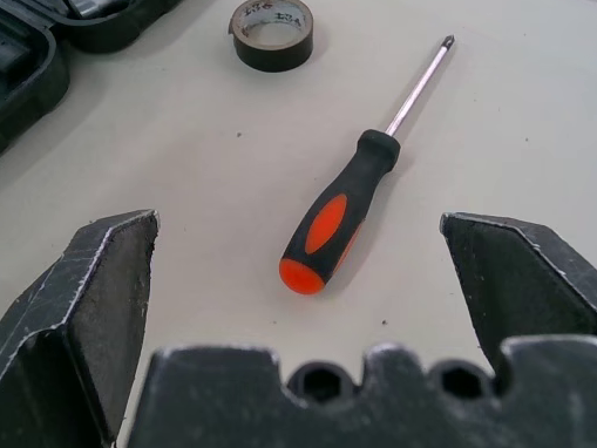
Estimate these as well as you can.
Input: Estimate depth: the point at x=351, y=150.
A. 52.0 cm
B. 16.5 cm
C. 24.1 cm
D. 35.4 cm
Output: C. 24.1 cm
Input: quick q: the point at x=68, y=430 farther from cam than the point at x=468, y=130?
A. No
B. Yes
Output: A. No
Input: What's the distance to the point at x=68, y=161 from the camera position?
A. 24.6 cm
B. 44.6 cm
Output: A. 24.6 cm
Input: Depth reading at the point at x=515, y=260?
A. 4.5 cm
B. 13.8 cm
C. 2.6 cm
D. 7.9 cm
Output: D. 7.9 cm
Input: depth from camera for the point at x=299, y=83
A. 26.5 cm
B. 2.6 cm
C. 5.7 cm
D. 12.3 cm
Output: A. 26.5 cm
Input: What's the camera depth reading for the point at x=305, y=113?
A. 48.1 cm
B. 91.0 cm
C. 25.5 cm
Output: C. 25.5 cm
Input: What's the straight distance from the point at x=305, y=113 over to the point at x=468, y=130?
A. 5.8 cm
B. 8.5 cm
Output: B. 8.5 cm
